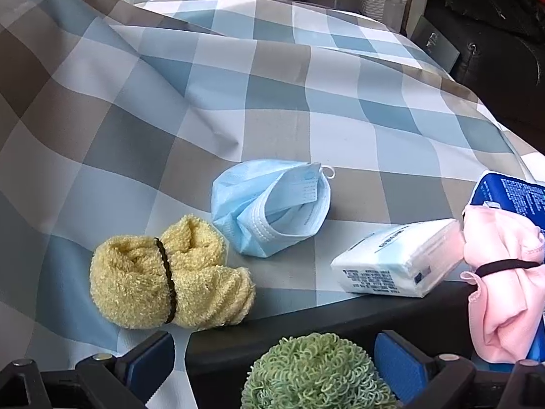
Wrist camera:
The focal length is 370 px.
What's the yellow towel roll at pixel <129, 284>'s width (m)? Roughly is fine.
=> 0.05 m
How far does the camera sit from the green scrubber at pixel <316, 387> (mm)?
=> 120 mm
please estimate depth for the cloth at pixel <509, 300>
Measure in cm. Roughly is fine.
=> 16 cm
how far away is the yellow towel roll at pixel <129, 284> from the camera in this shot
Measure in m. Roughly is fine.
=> 0.18 m
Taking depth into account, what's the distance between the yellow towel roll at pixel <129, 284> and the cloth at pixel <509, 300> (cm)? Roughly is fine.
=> 20 cm
